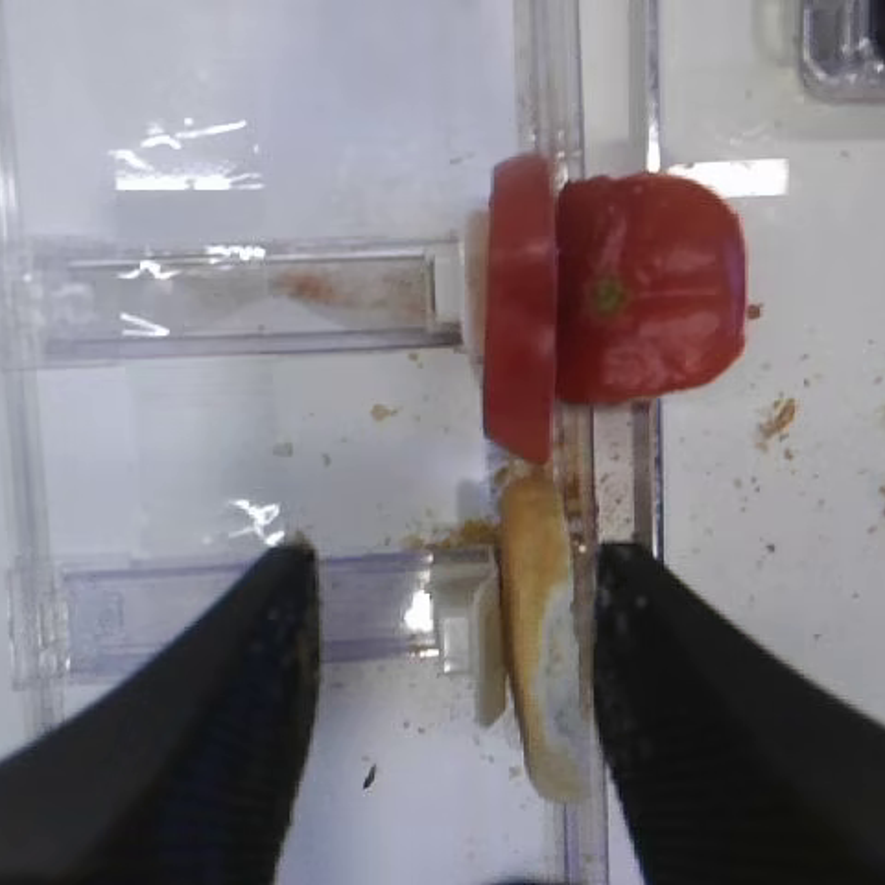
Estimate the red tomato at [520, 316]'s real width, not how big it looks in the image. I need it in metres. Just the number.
0.016
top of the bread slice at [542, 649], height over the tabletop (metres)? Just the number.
0.083
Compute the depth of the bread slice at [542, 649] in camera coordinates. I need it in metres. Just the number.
0.213
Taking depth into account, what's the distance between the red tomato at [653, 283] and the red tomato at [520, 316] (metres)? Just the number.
0.044
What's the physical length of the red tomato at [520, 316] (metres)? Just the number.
0.077
